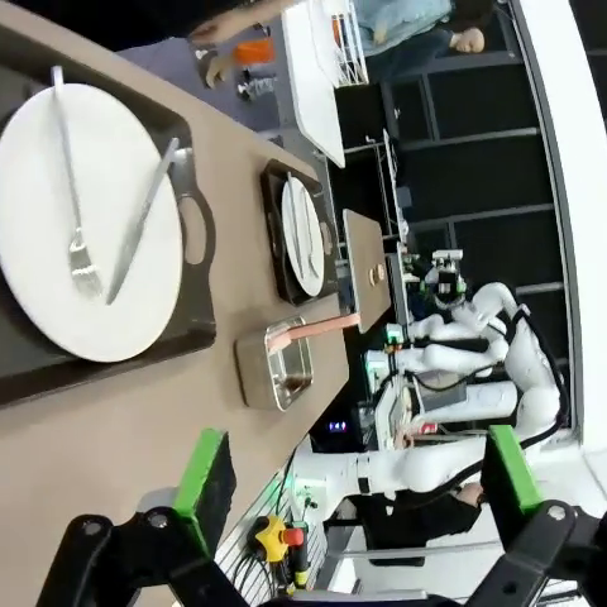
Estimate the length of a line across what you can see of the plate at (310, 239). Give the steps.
Actual size ≈ 25.6 cm
Edges: (293, 178), (313, 296)
Size in the image = √((313 - 293)² + (296 - 178)²) = 120 px
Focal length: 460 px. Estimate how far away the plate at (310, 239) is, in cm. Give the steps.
Depth = focal length × actual size / size in the image = 460 × 25.6 / 120 = 98.1 cm
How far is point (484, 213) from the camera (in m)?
4.302
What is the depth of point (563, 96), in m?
3.603
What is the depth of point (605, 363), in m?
3.984
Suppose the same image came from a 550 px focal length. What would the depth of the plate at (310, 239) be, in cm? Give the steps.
Depth = focal length × actual size / size in the image = 550 × 25.6 / 120 = 117.3 cm
